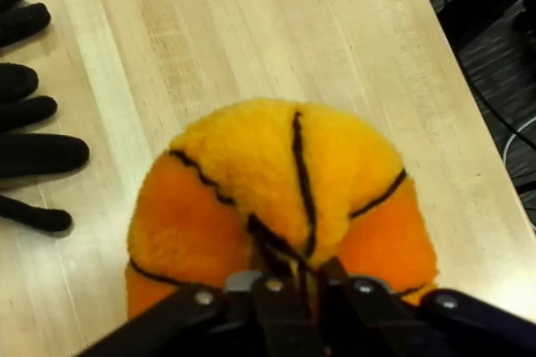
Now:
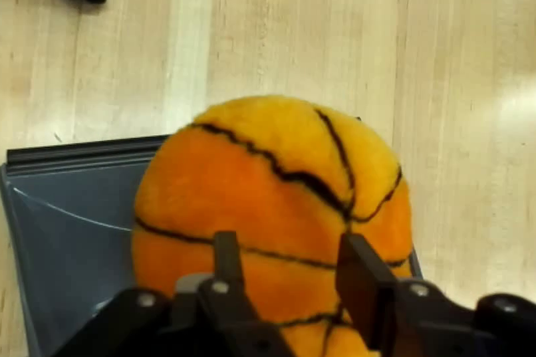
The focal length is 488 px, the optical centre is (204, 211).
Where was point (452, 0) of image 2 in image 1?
[360, 83]
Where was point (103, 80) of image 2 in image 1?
[94, 287]
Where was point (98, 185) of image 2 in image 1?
out of view
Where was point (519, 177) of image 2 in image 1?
[489, 205]
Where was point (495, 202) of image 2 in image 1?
[478, 237]
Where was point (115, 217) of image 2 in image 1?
out of view
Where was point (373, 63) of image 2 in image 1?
hidden
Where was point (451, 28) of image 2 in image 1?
[369, 107]
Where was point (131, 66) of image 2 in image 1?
[112, 264]
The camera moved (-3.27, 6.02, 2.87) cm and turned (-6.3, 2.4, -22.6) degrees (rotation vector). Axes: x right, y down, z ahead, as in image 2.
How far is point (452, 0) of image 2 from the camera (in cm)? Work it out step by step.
Match in image 1: (360, 83)
Lens distortion: small
Corrected for the turn = (360, 83) rotated by (6.3, -2.4, 22.6) degrees = (390, 95)
Parallax in y = 95 - 0 = 95 px
Pixels from centre = 95 - 211 = -116 px
Depth = (focal length * move down - pixels from centre * move ahead) / parallax = (488 * 6.02 - (-116) * 2.87) / 95 = (2937.76 - (-332.92)) / 95 = 3270.68 / 95 = 34.4 cm
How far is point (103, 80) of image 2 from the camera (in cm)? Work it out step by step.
Match in image 1: (94, 287)
Lens distortion: small
Corrected for the turn = (94, 287) rotated by (6.3, -2.4, 22.6) degrees = (63, 183)
Parallax in y = 183 - 80 = 103 px
Pixels from centre = 183 - 211 = -28 px
Depth = (focal length * move down - pixels from centre * move ahead) / parallax = (488 * 6.02 - (-28) * 2.87) / 103 = (2937.76 - (-80.36)) / 103 = 3018.12 / 103 = 29.3 cm
